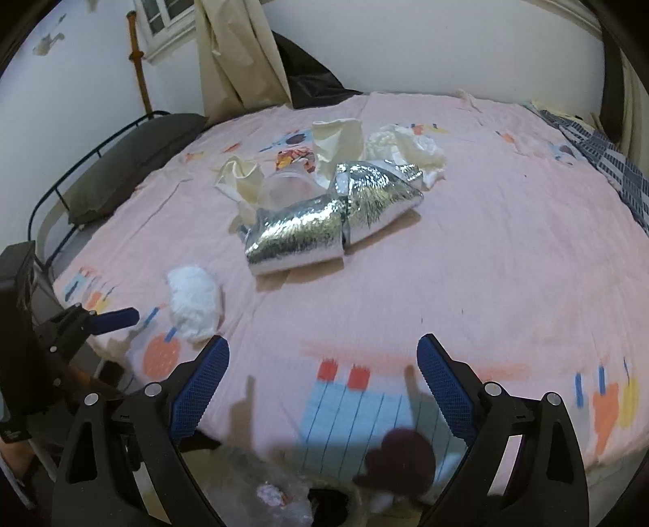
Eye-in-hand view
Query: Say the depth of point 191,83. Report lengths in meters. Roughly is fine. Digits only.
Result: 0.80
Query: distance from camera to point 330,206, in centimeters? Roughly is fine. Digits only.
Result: 18
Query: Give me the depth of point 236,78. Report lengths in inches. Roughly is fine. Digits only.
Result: 27
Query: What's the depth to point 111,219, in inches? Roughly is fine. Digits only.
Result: 19
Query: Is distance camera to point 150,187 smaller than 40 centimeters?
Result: no
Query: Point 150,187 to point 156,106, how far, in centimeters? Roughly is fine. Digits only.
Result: 77
